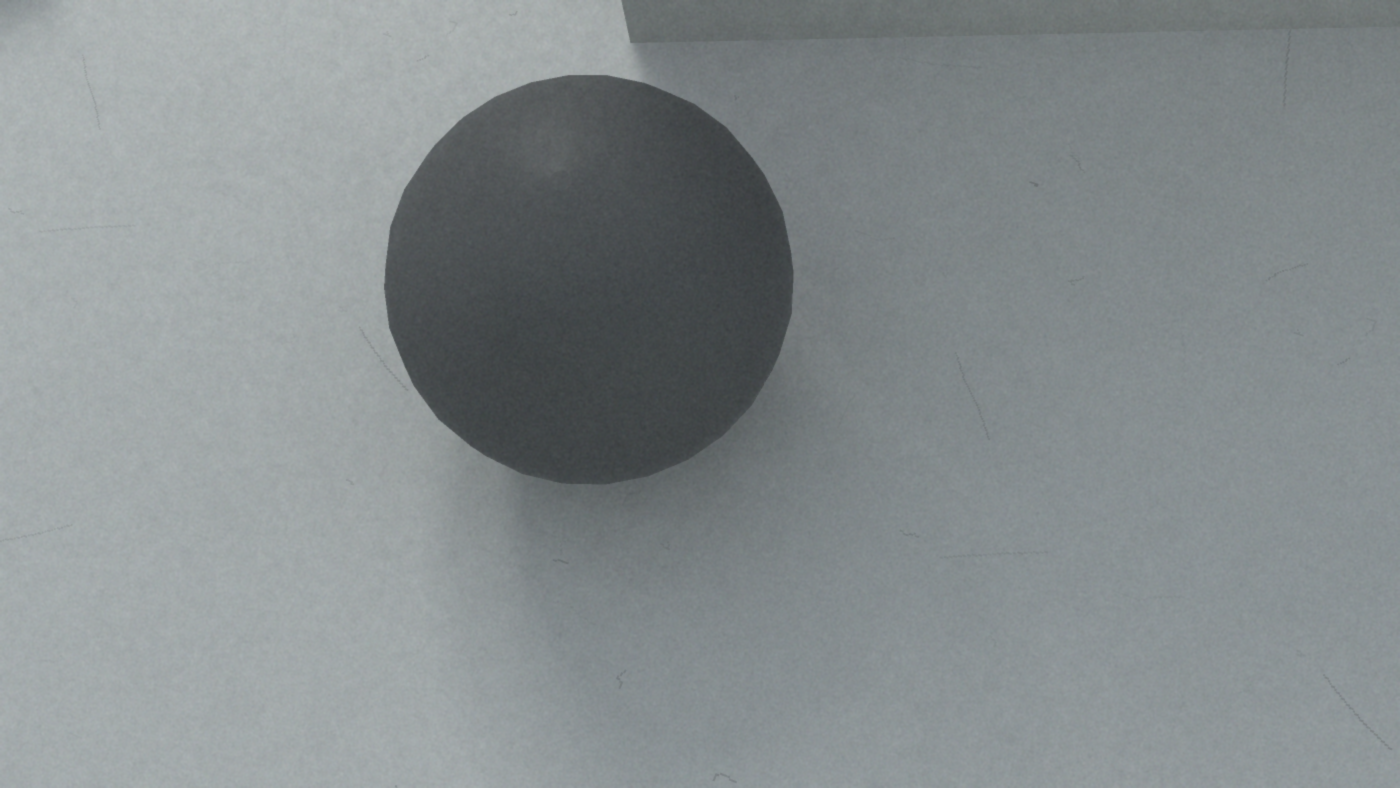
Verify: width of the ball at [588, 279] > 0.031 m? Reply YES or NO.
YES.
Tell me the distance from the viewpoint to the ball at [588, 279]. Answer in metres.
0.324 m.
